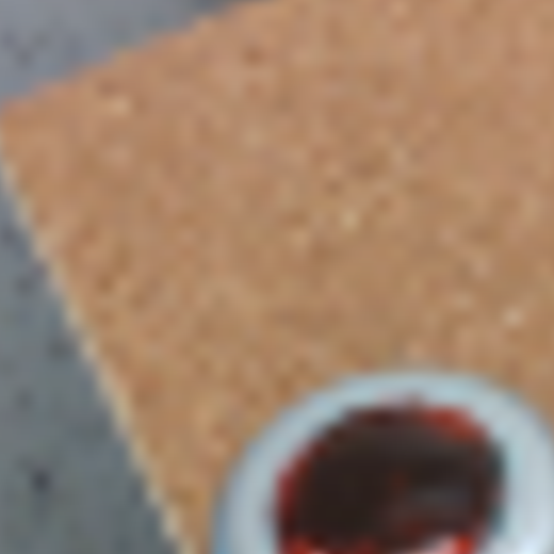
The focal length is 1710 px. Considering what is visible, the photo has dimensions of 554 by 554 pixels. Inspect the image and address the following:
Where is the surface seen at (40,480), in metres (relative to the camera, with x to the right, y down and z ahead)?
(-0.197, 0.171, 1.434)

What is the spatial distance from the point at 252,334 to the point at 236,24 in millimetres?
121

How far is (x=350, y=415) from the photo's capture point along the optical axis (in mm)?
314

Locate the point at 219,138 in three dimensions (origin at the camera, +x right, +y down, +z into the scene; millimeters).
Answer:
(-15, -36, 450)

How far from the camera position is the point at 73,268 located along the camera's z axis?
16.84 inches

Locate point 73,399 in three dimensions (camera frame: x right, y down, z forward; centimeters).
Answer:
(-16.6, 10.1, 141.0)

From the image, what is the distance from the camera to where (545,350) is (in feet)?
1.219

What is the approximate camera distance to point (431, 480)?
29.8cm

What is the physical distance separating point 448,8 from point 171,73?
0.252 feet

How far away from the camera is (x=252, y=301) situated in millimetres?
403

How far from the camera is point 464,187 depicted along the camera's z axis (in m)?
0.416

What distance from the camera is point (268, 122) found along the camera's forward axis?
1.478 feet

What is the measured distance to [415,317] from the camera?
38.8 centimetres

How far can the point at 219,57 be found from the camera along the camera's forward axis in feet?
1.557

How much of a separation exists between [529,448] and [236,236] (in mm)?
137

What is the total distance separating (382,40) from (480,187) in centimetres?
6.8

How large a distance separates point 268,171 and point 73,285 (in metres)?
0.057

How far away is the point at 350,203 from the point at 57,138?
9.0 centimetres
